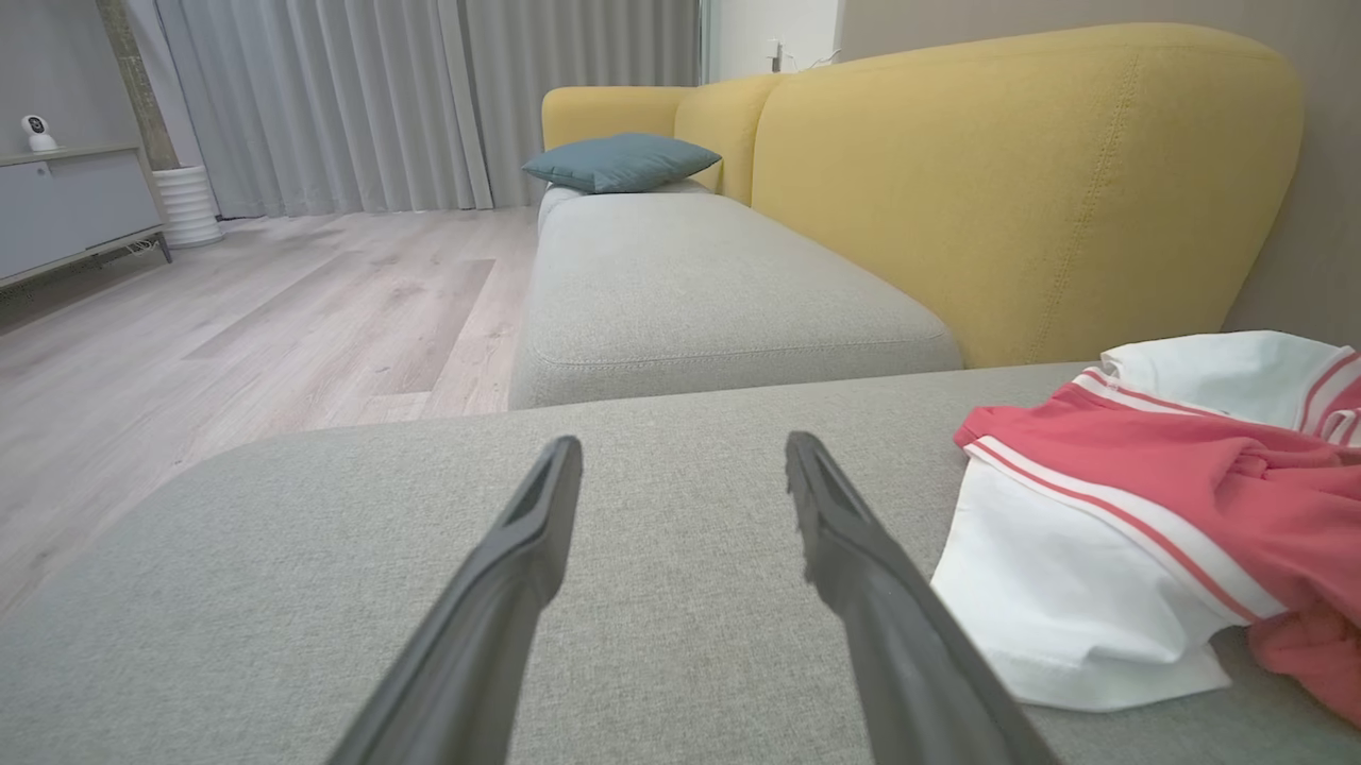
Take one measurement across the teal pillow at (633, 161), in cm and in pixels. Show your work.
Physical size ≈ 66.0 cm
Opposite edges: (522, 168), (720, 157)
Size in pixels = sqrt((720 - 522)^2 + (168 - 157)^2) = 198 px
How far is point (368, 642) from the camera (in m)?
0.22
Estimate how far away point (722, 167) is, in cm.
172.8
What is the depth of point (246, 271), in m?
2.10
